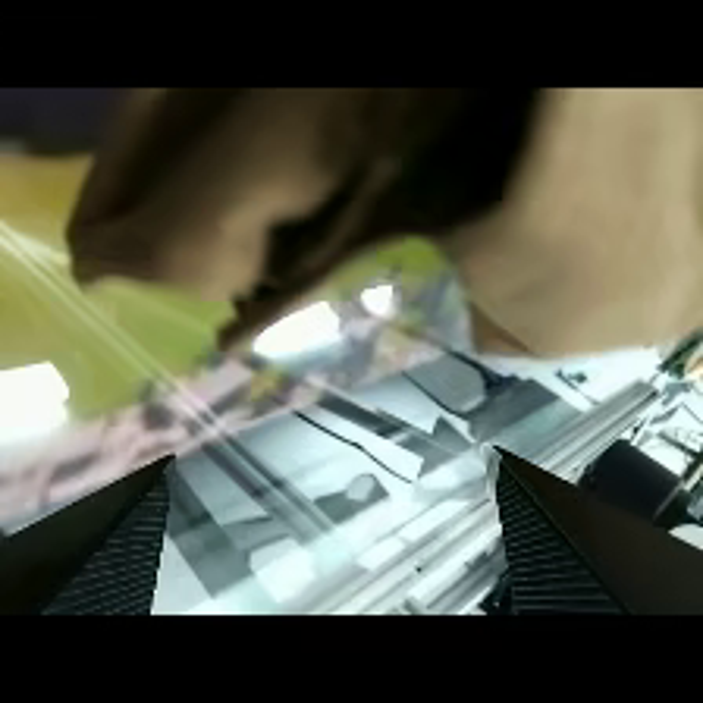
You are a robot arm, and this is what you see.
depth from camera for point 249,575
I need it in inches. approx. 13.5 inches
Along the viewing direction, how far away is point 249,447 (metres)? approx. 0.299 metres
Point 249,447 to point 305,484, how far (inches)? approx. 2.1 inches
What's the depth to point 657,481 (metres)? approx. 0.701 metres
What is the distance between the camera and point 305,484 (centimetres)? approx. 34.3 centimetres
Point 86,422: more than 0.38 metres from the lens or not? no
